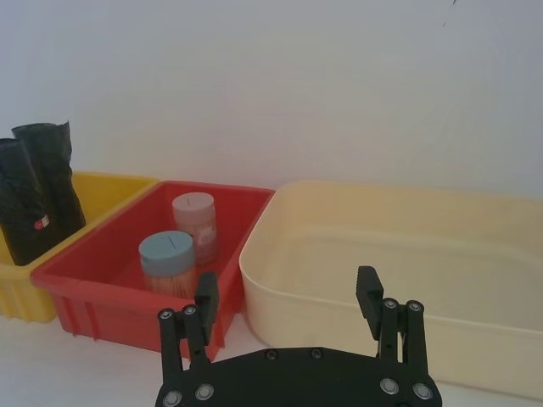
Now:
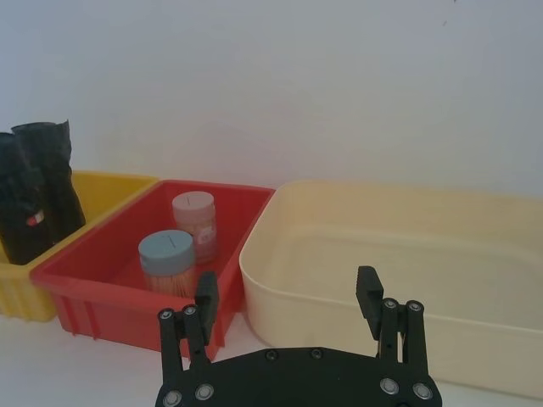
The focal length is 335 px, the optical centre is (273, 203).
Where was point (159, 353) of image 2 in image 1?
[158, 353]
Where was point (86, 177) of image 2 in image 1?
[86, 178]
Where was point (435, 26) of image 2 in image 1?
[434, 28]
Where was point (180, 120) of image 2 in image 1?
[180, 121]
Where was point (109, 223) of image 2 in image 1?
[110, 224]
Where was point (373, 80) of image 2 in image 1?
[373, 81]
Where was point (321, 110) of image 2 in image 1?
[321, 111]
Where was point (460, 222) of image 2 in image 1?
[459, 223]
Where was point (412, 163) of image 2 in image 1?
[412, 164]
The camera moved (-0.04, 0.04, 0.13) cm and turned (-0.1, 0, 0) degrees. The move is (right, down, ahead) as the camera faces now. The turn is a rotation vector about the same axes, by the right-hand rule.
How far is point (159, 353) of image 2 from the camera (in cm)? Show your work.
In image 1: (158, 353)
Lens distortion: small
With the camera's turn undone = (158, 353) rotated by (0.1, 0, 0) degrees = (158, 352)
Parallax in x = 158 - 159 = -1 px, too small to triangulate
Depth by eye: about 30.5 cm
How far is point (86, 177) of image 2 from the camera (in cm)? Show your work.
In image 1: (86, 178)
Lens distortion: small
With the camera's turn undone = (86, 178) rotated by (0.1, 0, 0) degrees = (86, 177)
Parallax in x = 86 - 86 = 0 px, too small to triangulate
Depth by eye: about 51.1 cm
